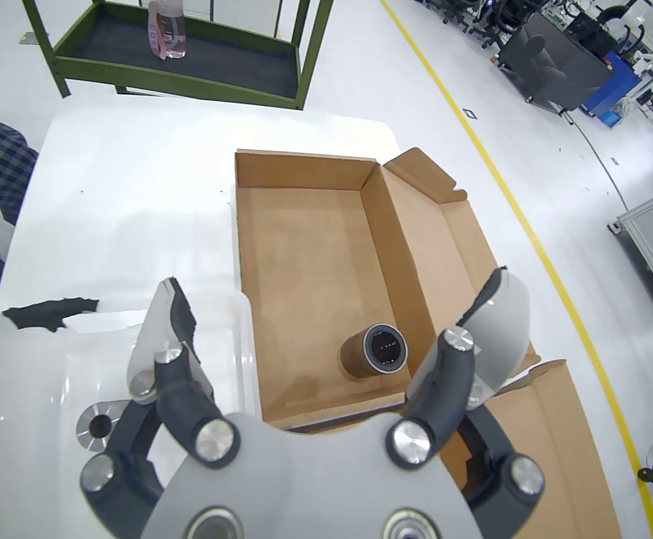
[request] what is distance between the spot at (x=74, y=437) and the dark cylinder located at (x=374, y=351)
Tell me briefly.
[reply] I'd say 30.6 cm.
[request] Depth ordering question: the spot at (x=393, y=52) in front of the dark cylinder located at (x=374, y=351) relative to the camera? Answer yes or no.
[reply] no
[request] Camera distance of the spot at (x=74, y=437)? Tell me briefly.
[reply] About 23.1 cm from the camera.
